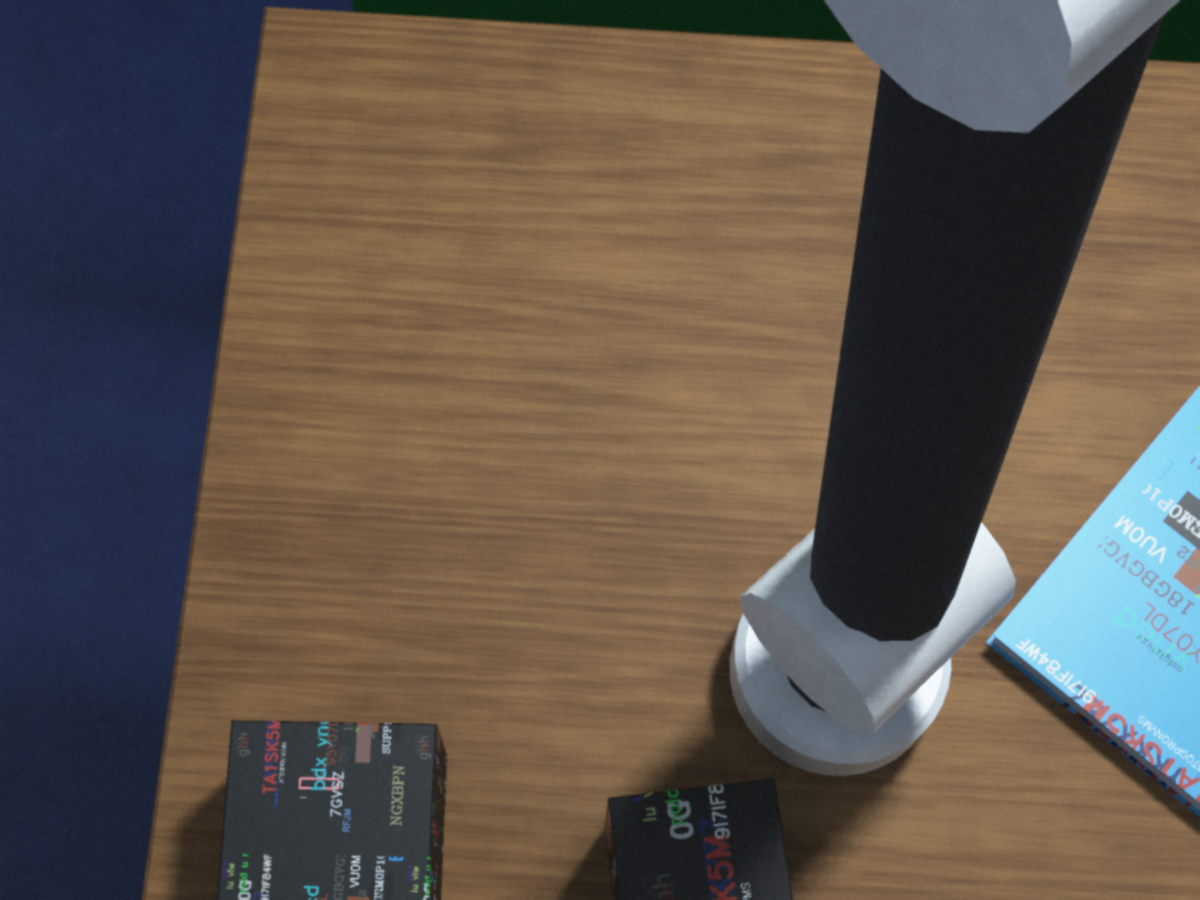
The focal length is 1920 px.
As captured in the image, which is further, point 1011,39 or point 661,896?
point 661,896

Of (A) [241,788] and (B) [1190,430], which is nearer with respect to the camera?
(A) [241,788]

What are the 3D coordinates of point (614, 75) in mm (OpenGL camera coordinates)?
(7, 175, -897)

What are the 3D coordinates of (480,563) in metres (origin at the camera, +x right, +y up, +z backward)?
(-0.051, -0.048, -0.817)

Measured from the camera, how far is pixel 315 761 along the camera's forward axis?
2.365 ft

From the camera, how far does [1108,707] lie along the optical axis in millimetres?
785

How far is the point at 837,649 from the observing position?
0.65 metres

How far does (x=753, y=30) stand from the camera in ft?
4.12

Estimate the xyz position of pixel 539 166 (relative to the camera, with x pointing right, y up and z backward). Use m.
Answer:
(-0.028, 0.130, -0.881)

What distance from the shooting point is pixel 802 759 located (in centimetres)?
77.0

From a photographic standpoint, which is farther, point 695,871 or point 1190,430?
point 1190,430

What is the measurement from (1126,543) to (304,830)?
1.182ft

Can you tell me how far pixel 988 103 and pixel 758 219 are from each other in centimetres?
54.3

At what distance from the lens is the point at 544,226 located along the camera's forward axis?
871mm

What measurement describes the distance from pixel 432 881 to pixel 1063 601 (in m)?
0.29

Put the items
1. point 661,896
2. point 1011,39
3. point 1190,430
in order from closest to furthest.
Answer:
1. point 1011,39
2. point 661,896
3. point 1190,430

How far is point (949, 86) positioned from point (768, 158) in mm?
550

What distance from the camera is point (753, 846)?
704mm

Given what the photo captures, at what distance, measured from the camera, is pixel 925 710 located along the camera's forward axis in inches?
30.05

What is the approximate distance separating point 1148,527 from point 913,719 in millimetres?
140

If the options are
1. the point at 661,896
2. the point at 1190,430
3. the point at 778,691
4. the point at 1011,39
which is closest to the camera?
the point at 1011,39

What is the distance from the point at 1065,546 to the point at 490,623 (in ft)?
0.81

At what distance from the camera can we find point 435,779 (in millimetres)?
725
